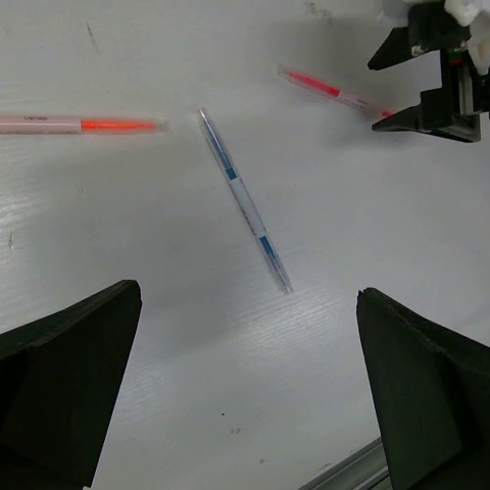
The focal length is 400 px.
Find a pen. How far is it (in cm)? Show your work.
Pixel: (245, 203)
Opposite edges: (199, 111), (289, 292)
Size in the image = √((289 − 199)² + (292 − 111)²) = 202 px
Real size ≈ 15.3 cm
Distance = focal length × real size ÷ size in the image = 400 × 15.3 ÷ 202 = 30.3 cm
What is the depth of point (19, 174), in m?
0.234
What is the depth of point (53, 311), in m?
0.249
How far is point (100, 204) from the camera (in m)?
0.255
